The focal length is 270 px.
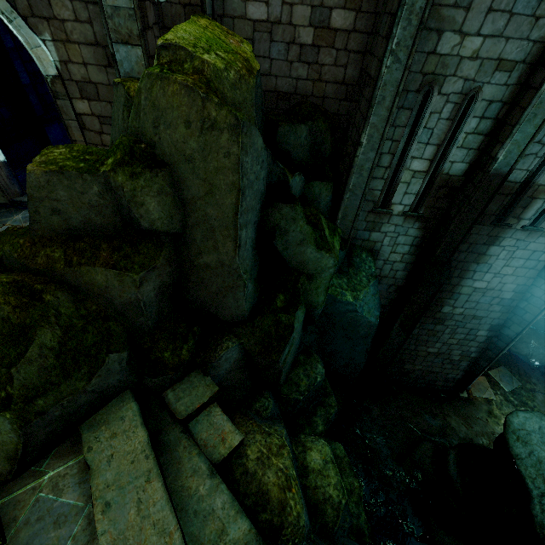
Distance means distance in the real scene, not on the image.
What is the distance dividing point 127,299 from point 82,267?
2.54ft

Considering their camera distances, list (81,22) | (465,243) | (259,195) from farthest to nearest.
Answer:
1. (465,243)
2. (81,22)
3. (259,195)

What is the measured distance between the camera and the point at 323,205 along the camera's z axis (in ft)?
23.5

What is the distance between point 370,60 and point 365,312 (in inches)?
247

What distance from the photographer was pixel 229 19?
6.11 m

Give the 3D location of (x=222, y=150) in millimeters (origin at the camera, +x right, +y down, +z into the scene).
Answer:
(-746, -1831, 4082)

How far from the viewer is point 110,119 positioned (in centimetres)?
649

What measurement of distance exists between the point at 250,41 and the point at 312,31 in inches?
56.4

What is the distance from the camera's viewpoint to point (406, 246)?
8688 mm

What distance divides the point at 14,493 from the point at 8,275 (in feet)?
9.63

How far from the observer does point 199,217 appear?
4.47 metres

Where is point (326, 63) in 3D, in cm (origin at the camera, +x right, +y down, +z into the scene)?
(129, -500, 652)

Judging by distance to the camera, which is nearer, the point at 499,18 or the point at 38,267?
the point at 38,267

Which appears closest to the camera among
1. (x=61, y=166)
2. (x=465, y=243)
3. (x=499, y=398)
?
(x=61, y=166)

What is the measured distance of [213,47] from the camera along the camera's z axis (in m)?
4.56

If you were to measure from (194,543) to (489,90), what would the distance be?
9544 millimetres

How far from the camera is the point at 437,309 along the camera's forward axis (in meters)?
10.2

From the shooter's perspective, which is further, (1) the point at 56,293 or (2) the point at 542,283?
(2) the point at 542,283

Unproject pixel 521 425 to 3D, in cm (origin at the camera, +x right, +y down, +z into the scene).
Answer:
(666, 409, 729)

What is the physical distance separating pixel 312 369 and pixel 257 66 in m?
6.75

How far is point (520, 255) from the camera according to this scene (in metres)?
8.56

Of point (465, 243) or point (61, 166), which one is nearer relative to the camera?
point (61, 166)

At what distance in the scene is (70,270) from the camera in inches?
159
